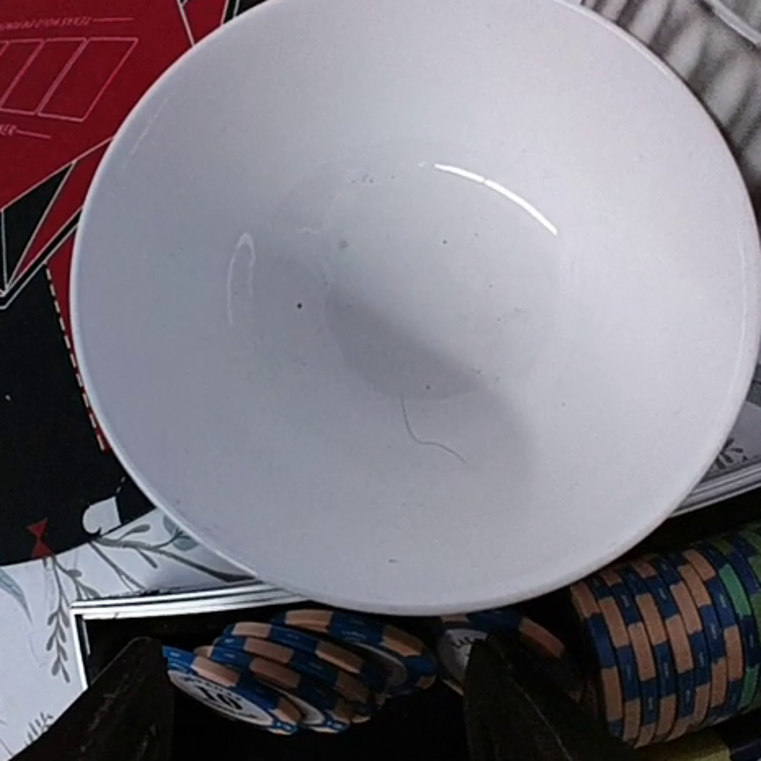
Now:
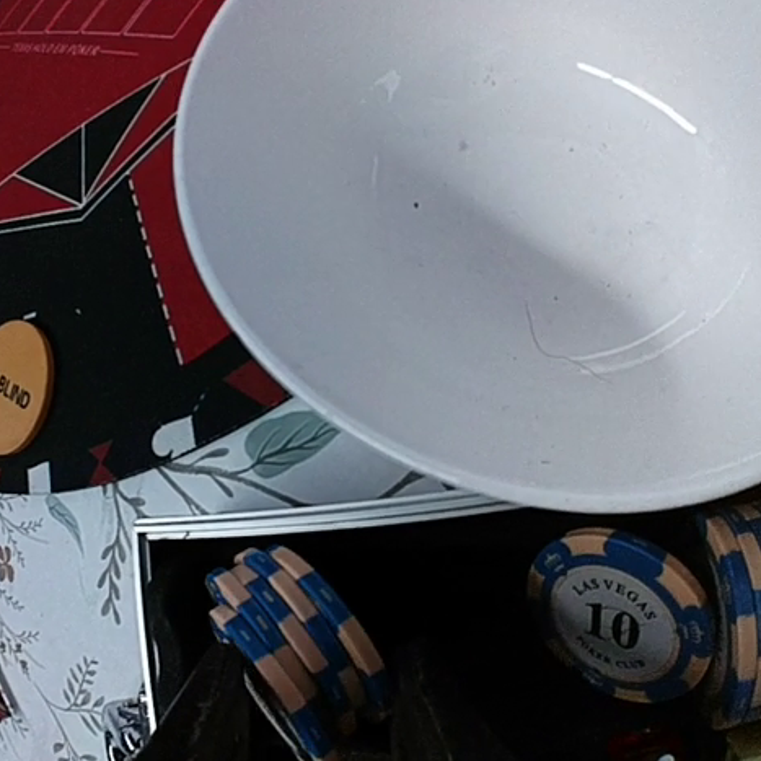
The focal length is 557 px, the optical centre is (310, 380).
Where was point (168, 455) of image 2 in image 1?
[98, 532]
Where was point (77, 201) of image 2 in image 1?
[0, 288]
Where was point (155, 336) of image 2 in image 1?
[78, 423]
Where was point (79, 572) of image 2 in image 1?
[28, 637]
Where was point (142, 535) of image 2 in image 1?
[78, 616]
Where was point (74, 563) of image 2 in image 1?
[23, 628]
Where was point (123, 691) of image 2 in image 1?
hidden
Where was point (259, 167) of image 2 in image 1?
[144, 307]
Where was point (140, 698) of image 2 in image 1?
hidden
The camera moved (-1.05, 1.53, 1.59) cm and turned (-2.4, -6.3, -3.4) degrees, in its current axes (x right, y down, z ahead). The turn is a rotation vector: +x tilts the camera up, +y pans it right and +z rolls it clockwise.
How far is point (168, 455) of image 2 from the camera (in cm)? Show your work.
In image 1: (98, 532)
Lens distortion: too large to triangulate
Depth by eye: about 14.8 cm
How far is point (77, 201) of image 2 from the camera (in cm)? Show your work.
In image 1: (0, 288)
Lens distortion: too large to triangulate
Depth by eye: about 18.5 cm
